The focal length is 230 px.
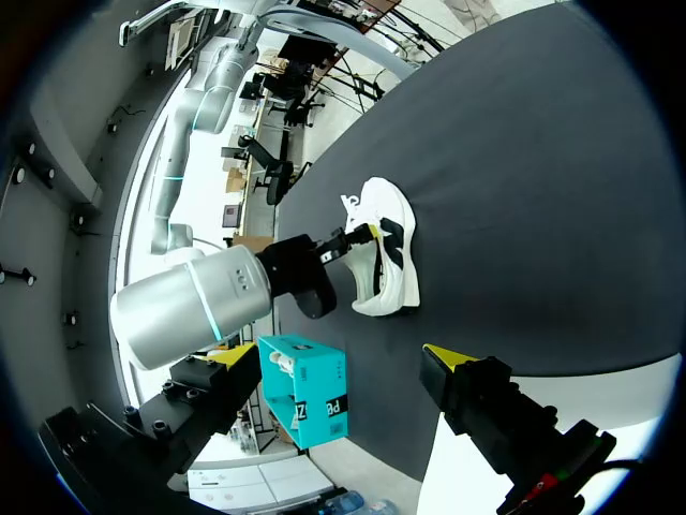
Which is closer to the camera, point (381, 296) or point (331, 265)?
point (381, 296)

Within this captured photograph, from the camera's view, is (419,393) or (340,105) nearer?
(419,393)

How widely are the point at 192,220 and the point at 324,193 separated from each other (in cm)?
307.5

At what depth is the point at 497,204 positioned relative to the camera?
278 millimetres

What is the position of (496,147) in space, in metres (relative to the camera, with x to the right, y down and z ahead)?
(0.254, -0.189, 0.269)

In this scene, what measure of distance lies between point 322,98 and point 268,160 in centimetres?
148.9

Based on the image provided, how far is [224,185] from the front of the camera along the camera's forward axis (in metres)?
3.187

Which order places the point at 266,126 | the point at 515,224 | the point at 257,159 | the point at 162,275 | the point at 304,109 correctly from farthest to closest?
1. the point at 266,126
2. the point at 304,109
3. the point at 257,159
4. the point at 515,224
5. the point at 162,275

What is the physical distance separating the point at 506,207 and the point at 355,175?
0.427 metres

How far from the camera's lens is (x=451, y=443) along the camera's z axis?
0.280m

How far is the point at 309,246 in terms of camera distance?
0.984ft

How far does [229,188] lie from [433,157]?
333.9cm

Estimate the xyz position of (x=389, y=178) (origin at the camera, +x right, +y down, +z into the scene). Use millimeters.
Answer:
(111, -193, 484)

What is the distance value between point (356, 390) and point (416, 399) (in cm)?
20.5

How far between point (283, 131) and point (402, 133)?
4327mm

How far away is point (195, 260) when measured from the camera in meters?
0.217

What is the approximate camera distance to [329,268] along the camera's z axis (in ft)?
2.258

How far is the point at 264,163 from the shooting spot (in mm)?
2426

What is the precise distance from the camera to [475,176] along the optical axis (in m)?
0.309

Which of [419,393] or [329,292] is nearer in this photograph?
[329,292]

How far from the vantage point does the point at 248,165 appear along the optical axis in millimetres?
2962

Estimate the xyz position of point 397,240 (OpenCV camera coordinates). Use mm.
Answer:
(104, -41, 409)

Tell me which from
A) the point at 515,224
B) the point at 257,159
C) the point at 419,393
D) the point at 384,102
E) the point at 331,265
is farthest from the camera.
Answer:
the point at 257,159
